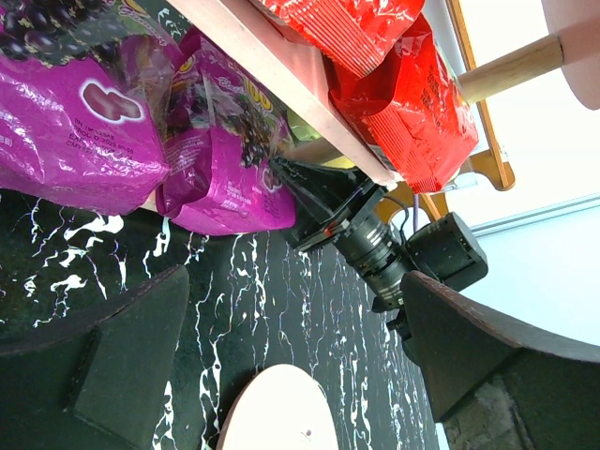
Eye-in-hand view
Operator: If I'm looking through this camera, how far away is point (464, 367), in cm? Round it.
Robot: The camera sees point (464, 367) at a depth of 10 centimeters.
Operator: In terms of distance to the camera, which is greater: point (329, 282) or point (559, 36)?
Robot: Of the two, point (329, 282) and point (559, 36), the farther is point (329, 282).
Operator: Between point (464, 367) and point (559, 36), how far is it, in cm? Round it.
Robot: The Euclidean distance from point (559, 36) to point (464, 367) measures 34 centimeters.
